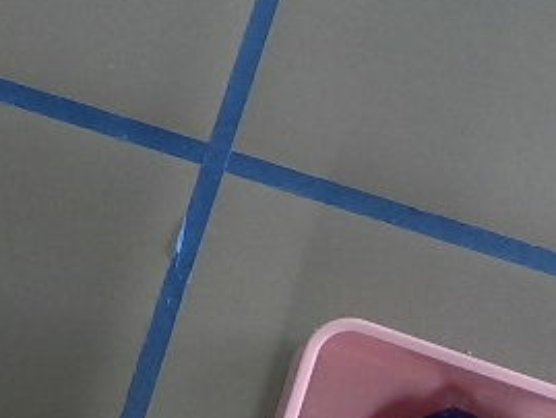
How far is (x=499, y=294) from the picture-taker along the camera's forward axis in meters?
0.414

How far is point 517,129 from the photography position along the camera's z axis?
42.2 cm

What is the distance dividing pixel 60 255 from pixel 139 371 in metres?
0.059

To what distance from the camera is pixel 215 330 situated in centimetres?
40.3

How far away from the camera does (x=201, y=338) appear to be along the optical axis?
0.402 metres

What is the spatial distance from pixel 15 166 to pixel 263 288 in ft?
0.386

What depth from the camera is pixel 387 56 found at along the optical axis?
16.53 inches

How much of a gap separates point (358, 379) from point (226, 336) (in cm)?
5.7

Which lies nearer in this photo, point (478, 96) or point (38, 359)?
point (38, 359)

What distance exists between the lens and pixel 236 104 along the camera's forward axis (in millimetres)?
412

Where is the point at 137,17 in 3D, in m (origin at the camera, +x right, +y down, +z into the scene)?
(-0.061, -0.084, 0.412)

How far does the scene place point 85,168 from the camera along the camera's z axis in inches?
15.91

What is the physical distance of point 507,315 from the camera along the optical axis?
0.414m

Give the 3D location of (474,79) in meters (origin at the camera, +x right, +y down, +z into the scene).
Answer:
(0.086, -0.057, 0.422)

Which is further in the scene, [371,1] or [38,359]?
[371,1]

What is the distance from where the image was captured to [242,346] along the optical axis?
403 millimetres

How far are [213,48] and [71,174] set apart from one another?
8.3cm

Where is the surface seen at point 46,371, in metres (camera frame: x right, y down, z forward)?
(-0.096, 0.067, 0.395)

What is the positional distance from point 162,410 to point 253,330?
1.97 inches
